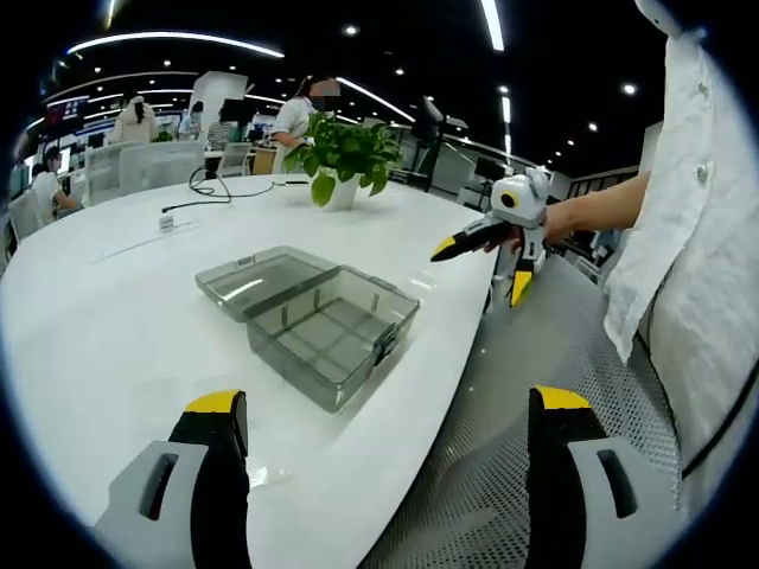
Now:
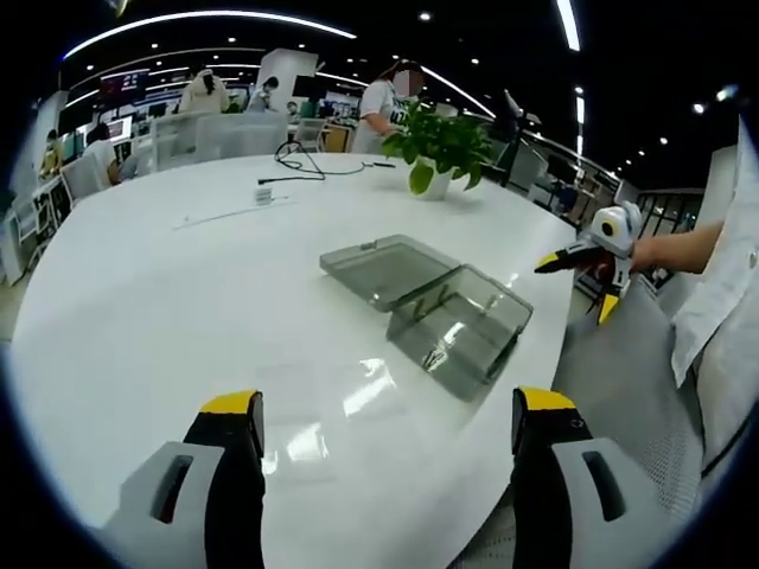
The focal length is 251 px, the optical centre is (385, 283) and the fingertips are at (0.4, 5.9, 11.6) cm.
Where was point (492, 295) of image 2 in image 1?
[375, 295]
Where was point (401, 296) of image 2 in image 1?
[253, 305]
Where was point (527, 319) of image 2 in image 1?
[411, 314]
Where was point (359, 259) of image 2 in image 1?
[236, 274]
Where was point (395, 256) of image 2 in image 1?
[276, 268]
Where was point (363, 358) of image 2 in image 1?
[224, 371]
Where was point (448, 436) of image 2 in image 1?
[311, 450]
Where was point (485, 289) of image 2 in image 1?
[367, 289]
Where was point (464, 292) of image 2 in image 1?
[346, 295]
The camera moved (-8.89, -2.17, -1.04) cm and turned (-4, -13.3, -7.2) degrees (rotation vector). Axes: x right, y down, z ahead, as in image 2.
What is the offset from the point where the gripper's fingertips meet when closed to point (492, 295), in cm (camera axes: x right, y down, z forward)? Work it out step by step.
Same point in image 1: (375, 295)
Lens distortion: too large to triangulate
Depth ≈ 32.2 cm
Right of the camera ≈ 14.8 cm
Down from the camera ≈ 1.7 cm
From the fingertips = (right, down, depth) - fingertips = (14.8, 1.7, 32.2) - (0.4, 5.9, 11.6) = (14.4, -4.2, 20.6) cm
Between the fingers? no
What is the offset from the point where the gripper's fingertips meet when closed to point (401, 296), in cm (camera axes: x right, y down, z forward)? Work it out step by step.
Same point in image 1: (253, 305)
Lens distortion: too large to triangulate
Depth ≈ 25.5 cm
Right of the camera = (x - centre x) · depth / focal length = (401 - 385) · 25.5 / 251 = 1.6 cm
Down from the camera = (y - centre y) · depth / focal length = (296 - 283) · 25.5 / 251 = 1.3 cm
From the fingertips = (right, down, depth) - fingertips = (1.6, 1.3, 25.5) - (0.4, 5.9, 11.6) = (1.2, -4.6, 13.9) cm
Between the fingers? no
